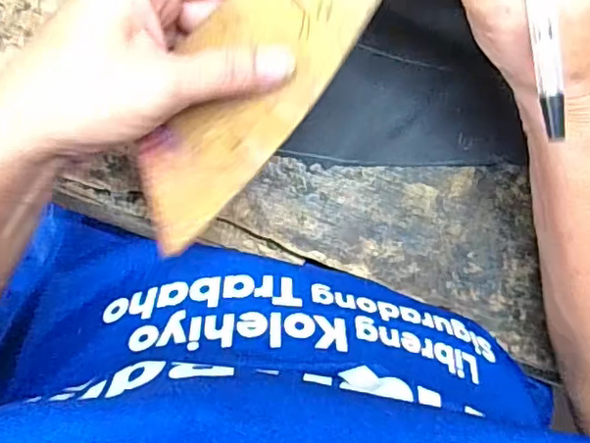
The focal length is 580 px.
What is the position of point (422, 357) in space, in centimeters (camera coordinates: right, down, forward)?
(6.0, 6.2, 28.6)

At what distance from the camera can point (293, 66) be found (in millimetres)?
224

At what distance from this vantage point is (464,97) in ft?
1.062

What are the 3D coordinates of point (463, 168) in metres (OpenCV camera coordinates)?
(0.095, -0.032, 0.330)

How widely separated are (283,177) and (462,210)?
4.04 inches

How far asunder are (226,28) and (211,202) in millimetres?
73

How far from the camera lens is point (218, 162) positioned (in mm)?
244

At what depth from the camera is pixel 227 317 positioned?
0.916 feet

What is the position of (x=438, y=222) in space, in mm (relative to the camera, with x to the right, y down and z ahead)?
(81, -1, 333)

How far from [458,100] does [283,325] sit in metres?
0.158

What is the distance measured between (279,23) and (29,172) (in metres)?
0.110

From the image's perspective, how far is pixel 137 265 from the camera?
0.317 metres

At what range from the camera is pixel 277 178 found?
1.057ft

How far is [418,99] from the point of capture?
0.323 meters

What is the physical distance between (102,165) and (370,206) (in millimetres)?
148

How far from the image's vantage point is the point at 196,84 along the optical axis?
20.9 cm

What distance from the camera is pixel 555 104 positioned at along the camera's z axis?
0.653 feet

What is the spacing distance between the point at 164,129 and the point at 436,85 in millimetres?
161
